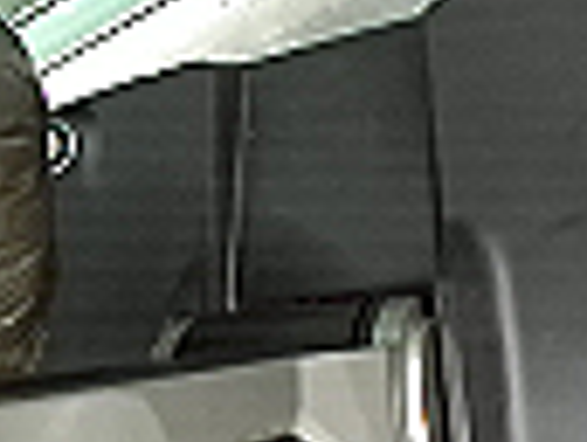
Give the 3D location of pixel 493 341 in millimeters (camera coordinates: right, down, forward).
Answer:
(123, 74, 377)

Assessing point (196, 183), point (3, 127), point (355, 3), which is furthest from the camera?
point (355, 3)

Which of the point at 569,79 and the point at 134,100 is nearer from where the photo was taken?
the point at 569,79

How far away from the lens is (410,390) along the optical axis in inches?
12.90

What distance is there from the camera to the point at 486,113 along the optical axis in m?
0.417

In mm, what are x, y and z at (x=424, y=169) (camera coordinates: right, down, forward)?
(98, -38, 462)

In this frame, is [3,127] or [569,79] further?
[569,79]

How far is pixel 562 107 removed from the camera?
39.7 cm

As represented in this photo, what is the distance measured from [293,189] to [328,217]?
0.136 feet

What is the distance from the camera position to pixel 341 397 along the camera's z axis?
28.6cm

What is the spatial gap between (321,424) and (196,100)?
13.69 inches

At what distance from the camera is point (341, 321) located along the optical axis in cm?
35.4

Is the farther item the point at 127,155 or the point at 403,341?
the point at 127,155

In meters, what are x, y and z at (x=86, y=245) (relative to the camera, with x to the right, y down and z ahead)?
(-0.180, 0.021, 0.556)

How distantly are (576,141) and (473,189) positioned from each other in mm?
70

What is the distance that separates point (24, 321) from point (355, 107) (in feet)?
0.991

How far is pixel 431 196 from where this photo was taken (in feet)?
1.474

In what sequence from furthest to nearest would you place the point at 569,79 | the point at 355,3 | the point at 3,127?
the point at 355,3, the point at 569,79, the point at 3,127

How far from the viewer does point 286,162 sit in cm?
52.4

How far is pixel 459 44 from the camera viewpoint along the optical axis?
0.437 meters

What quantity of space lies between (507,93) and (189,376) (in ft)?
0.994

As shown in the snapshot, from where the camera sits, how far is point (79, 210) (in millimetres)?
570

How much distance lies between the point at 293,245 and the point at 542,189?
193 mm
